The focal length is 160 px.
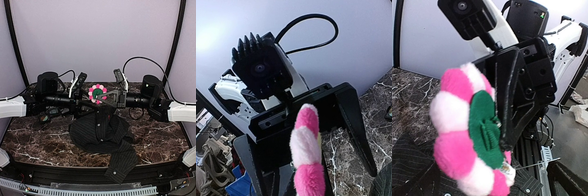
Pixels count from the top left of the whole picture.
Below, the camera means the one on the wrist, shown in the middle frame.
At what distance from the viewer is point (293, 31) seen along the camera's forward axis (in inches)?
24.20

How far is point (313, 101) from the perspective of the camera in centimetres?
15.2

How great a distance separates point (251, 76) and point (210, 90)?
39.1 cm

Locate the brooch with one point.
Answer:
(308, 161)

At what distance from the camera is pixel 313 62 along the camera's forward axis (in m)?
0.655

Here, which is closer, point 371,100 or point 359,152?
point 359,152

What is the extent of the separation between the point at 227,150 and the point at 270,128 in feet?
4.227

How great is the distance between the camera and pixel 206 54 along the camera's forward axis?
2.144 ft

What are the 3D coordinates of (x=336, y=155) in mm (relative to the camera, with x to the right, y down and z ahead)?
(145, 199, 522)

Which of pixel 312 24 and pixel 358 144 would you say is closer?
pixel 358 144

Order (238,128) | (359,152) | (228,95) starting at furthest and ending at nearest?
(238,128)
(228,95)
(359,152)

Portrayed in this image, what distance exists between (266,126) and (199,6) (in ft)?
2.361

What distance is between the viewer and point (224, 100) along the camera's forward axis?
0.469 metres

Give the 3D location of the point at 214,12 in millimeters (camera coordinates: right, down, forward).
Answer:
(-354, -368, 583)

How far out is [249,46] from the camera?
11.2 centimetres

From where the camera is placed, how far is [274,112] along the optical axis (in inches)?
7.08

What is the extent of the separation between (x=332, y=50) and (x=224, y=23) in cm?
47.6

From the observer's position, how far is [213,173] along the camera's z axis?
6.842 feet
